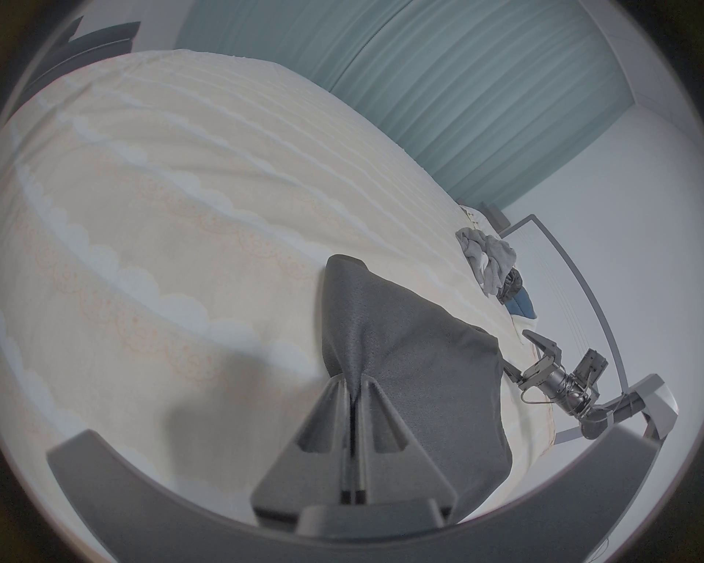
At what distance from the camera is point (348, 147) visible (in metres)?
0.336

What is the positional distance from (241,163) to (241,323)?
0.475 feet

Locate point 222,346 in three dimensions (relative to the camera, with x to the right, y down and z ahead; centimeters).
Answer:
(-6.1, 3.0, 7.8)

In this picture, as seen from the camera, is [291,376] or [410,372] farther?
[410,372]

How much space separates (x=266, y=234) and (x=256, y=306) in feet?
0.177

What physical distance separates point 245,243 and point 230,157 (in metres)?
0.101

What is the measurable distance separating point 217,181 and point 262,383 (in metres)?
0.144

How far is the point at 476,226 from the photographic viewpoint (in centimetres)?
106.1

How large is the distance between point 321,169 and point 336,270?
0.538 ft

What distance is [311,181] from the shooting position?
19.0cm

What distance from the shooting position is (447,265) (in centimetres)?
32.8

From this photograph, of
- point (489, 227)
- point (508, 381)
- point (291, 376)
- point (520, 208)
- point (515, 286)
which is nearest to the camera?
point (291, 376)

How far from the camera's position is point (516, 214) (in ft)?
4.121

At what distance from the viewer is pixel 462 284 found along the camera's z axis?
33.6 cm

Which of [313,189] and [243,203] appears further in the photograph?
[313,189]

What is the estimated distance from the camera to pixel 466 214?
117.6 centimetres

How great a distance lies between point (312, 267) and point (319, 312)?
1.34 inches

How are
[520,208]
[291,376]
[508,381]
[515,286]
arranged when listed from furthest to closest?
[520,208], [515,286], [508,381], [291,376]

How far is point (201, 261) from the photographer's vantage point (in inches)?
3.51

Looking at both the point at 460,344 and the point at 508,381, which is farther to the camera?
the point at 508,381

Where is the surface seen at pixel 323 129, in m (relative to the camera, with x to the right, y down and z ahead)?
(-0.053, -0.301, 0.311)

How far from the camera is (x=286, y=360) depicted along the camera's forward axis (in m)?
0.093

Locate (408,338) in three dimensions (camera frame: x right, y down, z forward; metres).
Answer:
(0.046, 0.045, 0.147)
